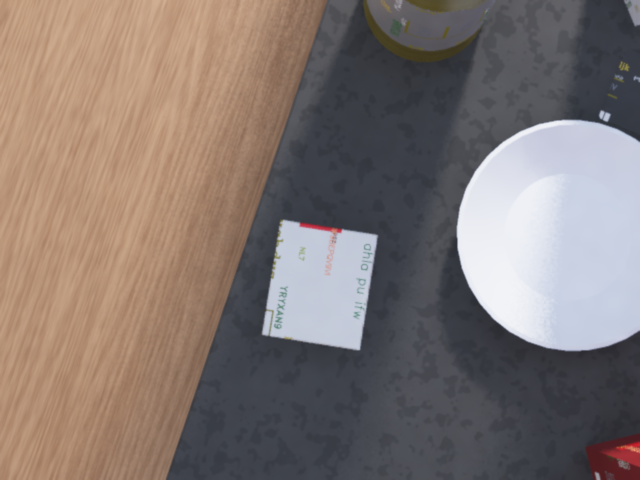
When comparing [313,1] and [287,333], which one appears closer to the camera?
[287,333]

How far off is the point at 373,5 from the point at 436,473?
0.325m

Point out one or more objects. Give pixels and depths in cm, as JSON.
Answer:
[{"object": "plate", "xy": [557, 235], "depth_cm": 102.0}]

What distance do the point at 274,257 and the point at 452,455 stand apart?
18.6 cm

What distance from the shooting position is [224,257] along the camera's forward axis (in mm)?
1846

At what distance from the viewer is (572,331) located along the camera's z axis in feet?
3.286

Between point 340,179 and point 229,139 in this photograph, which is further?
point 229,139

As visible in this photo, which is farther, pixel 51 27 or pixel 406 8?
pixel 51 27

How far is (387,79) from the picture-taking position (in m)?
1.031

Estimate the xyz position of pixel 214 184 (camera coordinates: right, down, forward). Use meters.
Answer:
(-0.134, -0.071, 1.853)

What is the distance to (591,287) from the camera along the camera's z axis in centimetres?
101.7

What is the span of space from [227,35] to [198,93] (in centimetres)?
8.4

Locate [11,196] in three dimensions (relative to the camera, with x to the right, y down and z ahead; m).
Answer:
(-0.393, -0.055, 1.851)

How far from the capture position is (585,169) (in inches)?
40.19

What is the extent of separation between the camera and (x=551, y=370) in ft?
3.336

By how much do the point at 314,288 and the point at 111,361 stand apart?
0.892 m

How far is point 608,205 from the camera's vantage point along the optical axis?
102.1 cm

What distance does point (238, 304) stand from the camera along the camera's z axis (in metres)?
1.020
